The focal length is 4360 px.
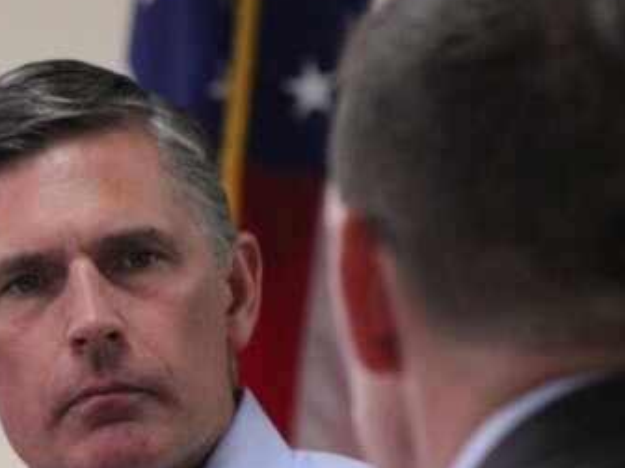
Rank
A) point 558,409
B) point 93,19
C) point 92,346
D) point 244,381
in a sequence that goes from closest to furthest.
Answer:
point 558,409 → point 92,346 → point 244,381 → point 93,19

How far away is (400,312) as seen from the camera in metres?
2.37

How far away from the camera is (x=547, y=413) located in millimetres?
2257

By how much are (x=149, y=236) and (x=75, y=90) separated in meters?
0.20

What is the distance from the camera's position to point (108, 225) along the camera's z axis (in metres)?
4.50

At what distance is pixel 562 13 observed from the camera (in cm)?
229

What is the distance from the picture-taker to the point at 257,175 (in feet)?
20.4

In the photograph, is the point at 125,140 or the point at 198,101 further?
the point at 198,101

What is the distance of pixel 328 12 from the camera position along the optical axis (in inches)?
249

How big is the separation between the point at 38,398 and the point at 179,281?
20cm

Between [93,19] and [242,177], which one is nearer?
[242,177]

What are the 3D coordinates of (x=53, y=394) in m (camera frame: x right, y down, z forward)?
(-0.26, 0.16, 4.43)

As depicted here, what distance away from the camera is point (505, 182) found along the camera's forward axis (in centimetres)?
226

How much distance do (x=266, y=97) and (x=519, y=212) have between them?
3984mm

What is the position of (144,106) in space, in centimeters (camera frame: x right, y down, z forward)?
(-18, -14, 467)

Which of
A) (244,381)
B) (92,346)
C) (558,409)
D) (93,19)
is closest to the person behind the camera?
(558,409)

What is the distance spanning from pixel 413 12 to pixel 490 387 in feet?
0.68

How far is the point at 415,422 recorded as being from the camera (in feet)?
7.88

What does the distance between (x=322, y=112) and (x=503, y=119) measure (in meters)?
4.01

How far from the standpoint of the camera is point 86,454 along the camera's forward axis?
4375 mm

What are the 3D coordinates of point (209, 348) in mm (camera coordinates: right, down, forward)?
(-107, 119, 4525)

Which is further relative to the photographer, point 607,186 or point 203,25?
point 203,25

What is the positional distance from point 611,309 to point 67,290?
7.43ft
